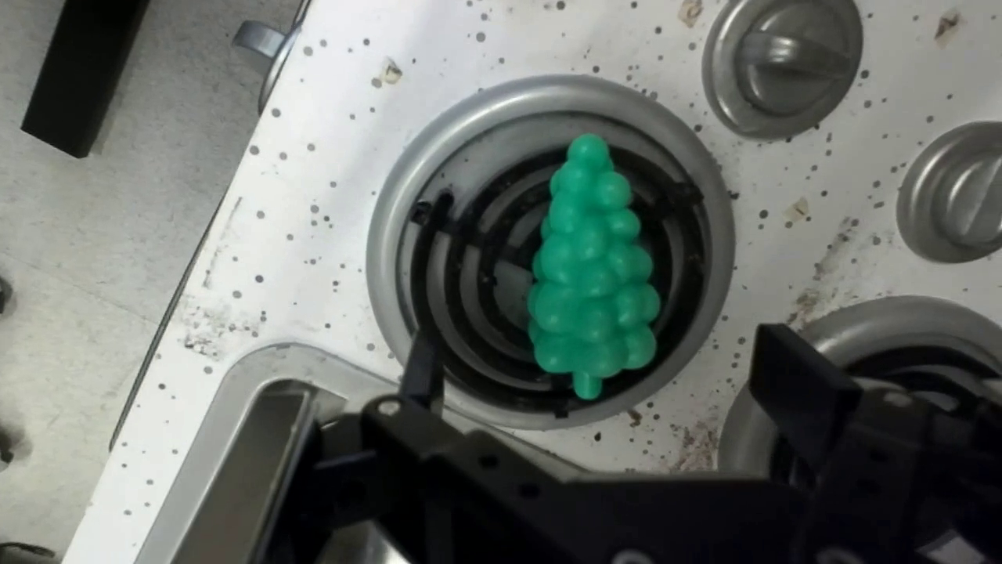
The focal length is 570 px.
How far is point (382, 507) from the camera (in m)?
0.115
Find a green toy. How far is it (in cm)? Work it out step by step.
Pixel: (592, 296)
Opposite edges: (594, 135), (594, 398)
Size in pixels = 398 - 135 = 263 px
Physical size ~ 8.8 cm
Distance from the camera = focal length * physical size / size in pixels = 570 * 8.8 / 263 = 19.1 cm
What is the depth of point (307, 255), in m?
0.214
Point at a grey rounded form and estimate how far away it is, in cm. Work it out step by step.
Pixel: (951, 186)
Opposite edges: (949, 131), (949, 262)
Size in pixels = 262 - 131 = 131 px
Physical size ~ 5.1 cm
Distance from the camera = focal length * physical size / size in pixels = 570 * 5.1 / 131 = 22.2 cm
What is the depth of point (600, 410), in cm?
23.5
